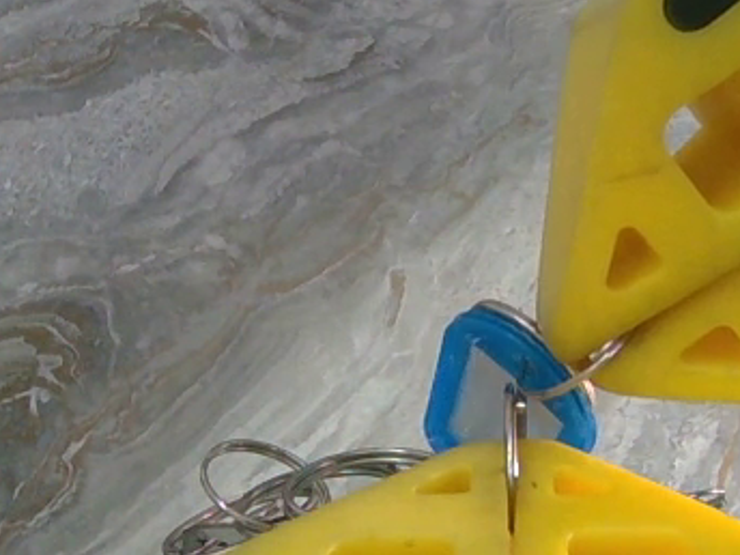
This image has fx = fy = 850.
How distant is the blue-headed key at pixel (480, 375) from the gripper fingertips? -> 1.4 cm.
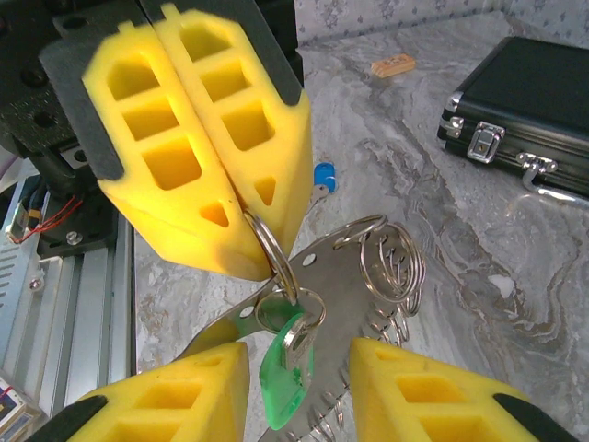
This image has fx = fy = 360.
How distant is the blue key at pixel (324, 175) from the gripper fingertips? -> 30.5 cm.
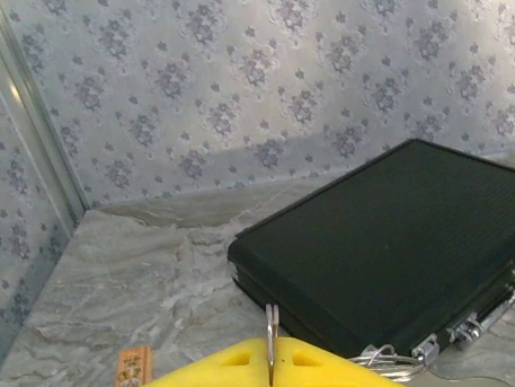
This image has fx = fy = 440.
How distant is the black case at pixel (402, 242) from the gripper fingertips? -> 33.5 cm.
